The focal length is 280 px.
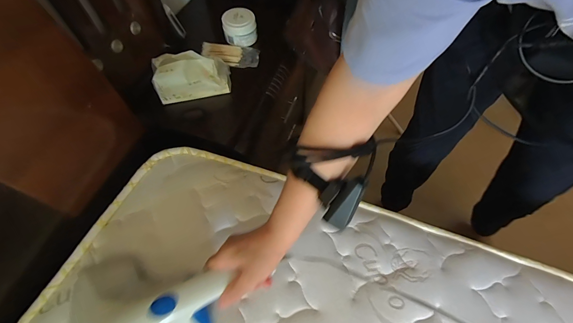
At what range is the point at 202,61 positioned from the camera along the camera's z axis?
0.66m

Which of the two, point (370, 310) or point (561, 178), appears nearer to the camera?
point (370, 310)

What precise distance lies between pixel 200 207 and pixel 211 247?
0.269 ft

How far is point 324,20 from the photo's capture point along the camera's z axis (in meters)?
0.82

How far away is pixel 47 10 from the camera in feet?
1.75

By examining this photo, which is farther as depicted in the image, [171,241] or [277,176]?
[277,176]

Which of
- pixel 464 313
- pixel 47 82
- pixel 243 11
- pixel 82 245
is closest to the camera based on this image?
pixel 47 82

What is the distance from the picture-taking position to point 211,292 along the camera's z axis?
1.248 feet

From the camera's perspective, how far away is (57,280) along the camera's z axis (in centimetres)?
48.9

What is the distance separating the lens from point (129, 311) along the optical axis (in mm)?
380

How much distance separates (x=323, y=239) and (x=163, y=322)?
267mm

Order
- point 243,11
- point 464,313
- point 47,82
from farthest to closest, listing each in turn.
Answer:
1. point 243,11
2. point 464,313
3. point 47,82

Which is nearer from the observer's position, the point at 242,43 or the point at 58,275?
the point at 58,275

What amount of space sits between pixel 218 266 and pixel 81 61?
1.204 ft

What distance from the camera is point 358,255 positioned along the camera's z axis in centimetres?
49.6

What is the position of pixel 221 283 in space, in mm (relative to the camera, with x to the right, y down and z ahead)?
(-86, 160, 385)

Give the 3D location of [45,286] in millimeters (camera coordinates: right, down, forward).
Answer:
(-389, 202, 487)

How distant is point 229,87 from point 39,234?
1.509 feet

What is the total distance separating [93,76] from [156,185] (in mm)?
217

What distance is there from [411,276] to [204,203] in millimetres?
391

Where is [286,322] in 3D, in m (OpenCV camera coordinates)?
(0.001, 0.249, 0.449)

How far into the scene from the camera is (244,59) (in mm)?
765

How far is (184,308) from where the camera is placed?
37.3cm
